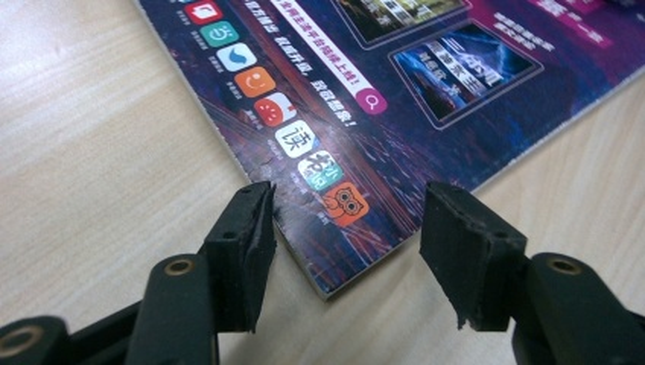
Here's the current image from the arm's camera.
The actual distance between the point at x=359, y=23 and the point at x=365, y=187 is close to 8.9cm.
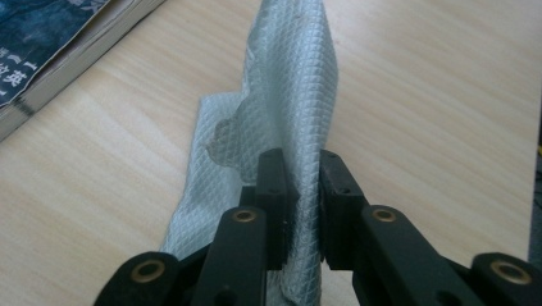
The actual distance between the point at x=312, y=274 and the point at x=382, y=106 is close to 13.6cm.
